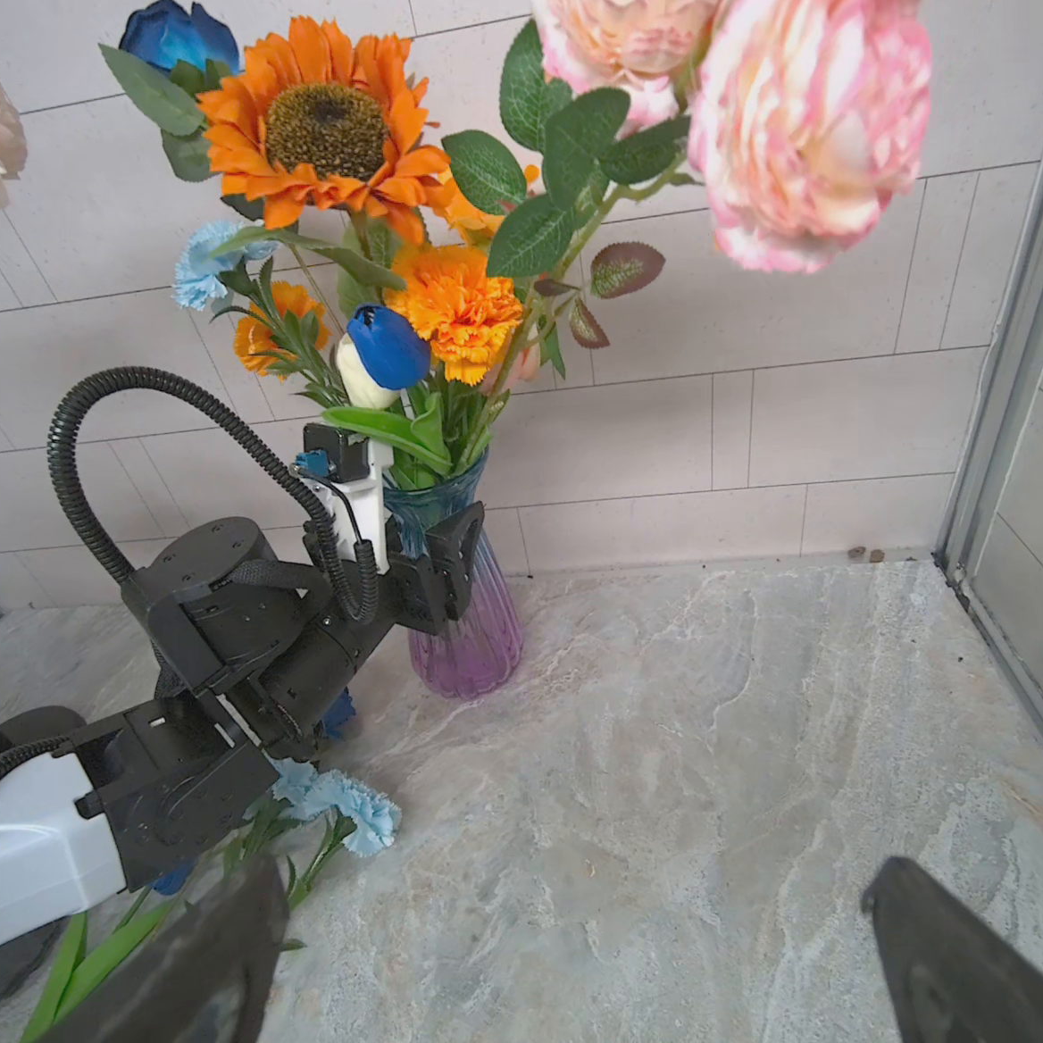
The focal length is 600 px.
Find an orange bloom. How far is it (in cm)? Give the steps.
Location: (276, 159)
Edge pixels: (315, 205), (335, 24)
Apparent size = sqrt((335 - 315)^2 + (205 - 24)^2) = 182 px
Physical size: about 7.8 cm
Depth = focal length * physical size / apparent size = 600 * 7.8 / 182 = 25.7 cm
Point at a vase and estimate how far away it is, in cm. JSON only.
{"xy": [467, 657], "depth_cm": 53.1}
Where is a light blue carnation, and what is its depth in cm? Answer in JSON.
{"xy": [199, 267], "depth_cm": 31.1}
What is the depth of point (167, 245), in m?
0.528
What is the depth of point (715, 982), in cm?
36.2
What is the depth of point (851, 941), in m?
0.368
